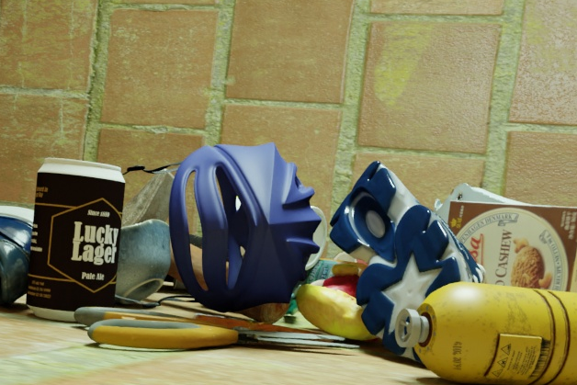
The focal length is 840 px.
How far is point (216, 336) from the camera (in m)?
0.65
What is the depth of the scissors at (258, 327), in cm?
74.4
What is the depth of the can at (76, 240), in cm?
70.0
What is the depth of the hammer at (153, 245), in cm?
91.8
